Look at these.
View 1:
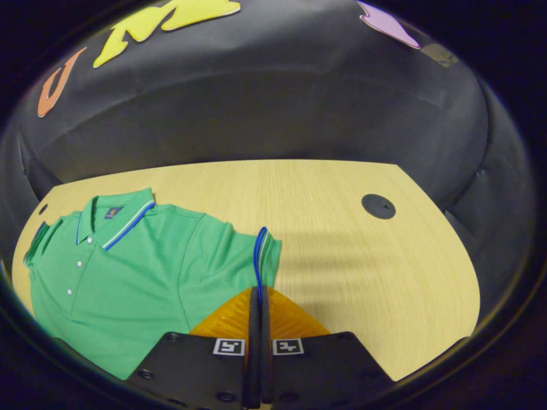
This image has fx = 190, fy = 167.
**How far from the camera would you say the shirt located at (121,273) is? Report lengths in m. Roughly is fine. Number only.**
0.13

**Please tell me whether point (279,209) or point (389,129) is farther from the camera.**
point (389,129)

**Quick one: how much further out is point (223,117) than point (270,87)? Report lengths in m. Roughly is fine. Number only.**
0.04

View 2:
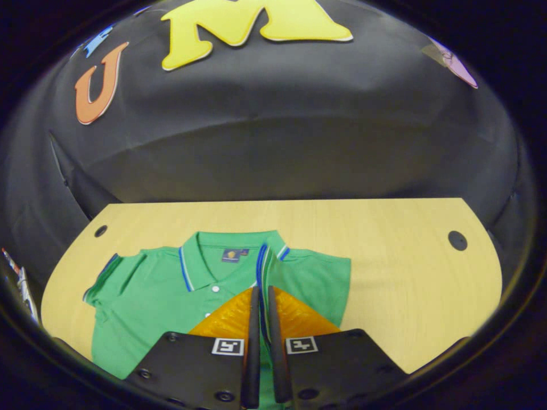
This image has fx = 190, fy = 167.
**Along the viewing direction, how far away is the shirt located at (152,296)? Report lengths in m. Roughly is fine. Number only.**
0.19

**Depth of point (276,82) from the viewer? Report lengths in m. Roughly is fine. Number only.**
0.22

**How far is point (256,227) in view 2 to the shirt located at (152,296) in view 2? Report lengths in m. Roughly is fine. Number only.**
0.22

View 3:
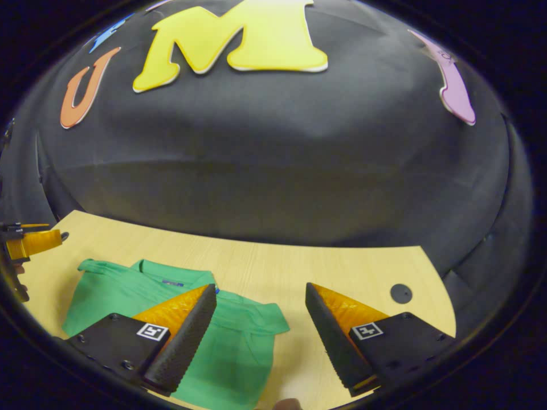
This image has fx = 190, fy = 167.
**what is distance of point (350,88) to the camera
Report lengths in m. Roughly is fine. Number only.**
0.20

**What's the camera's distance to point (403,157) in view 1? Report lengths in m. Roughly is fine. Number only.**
0.32

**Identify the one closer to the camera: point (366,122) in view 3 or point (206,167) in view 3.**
point (366,122) in view 3

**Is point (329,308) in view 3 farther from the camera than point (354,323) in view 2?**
no

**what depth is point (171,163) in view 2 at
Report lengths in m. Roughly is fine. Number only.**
0.35

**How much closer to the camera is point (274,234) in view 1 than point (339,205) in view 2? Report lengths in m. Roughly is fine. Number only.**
0.16

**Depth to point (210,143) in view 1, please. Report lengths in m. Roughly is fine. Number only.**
0.31

